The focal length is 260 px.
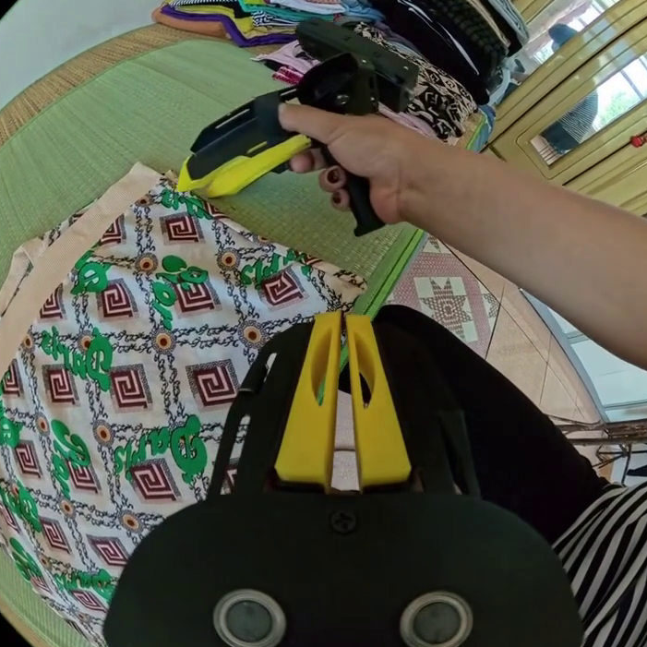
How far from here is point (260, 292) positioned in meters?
0.388

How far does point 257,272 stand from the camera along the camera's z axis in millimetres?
398

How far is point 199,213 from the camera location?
0.432 meters

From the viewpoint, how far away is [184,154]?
49.5cm

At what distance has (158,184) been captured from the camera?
429 millimetres

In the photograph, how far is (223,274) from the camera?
1.298ft

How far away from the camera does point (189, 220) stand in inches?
16.58

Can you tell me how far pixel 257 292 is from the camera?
0.388 meters
